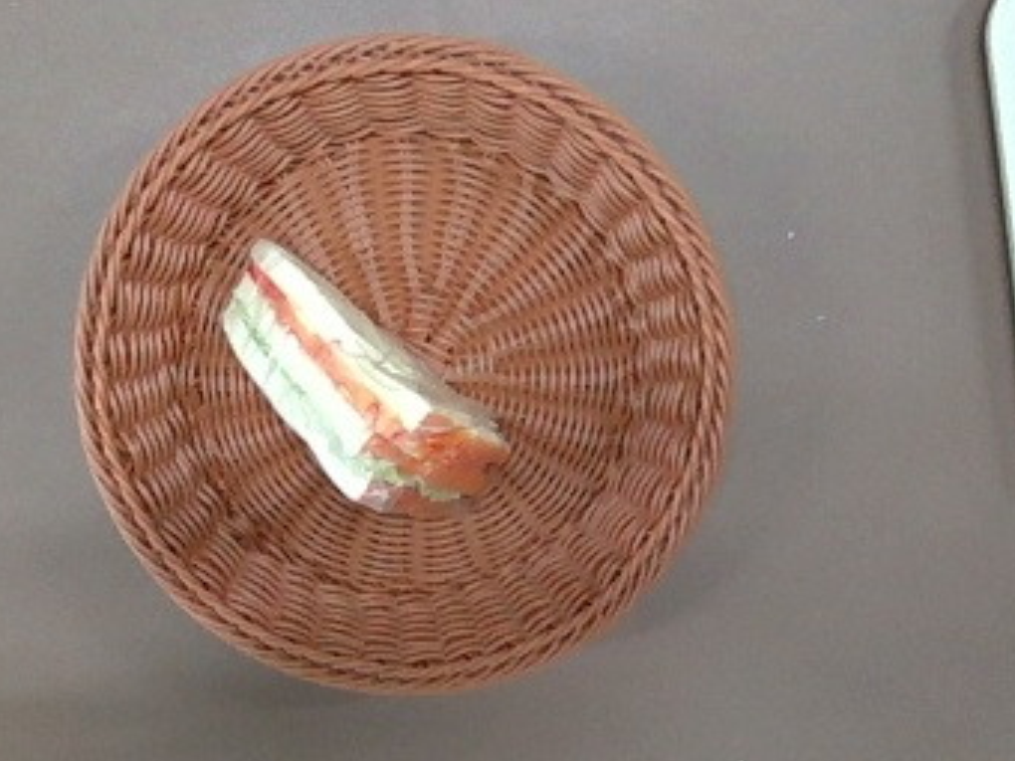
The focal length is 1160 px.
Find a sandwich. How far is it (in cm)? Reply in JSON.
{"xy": [353, 380], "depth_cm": 46.3}
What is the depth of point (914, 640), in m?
0.599
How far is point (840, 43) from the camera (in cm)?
52.9
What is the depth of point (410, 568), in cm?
57.8
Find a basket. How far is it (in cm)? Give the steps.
Location: (607, 470)
Opposite edges: (76, 364), (732, 364)
Span in pixels = 732 - 76 = 656 px
True span ≈ 29.0 cm
Depth = focal length × true span / span in pixels = 1160 × 29.0 / 656 = 51.3 cm
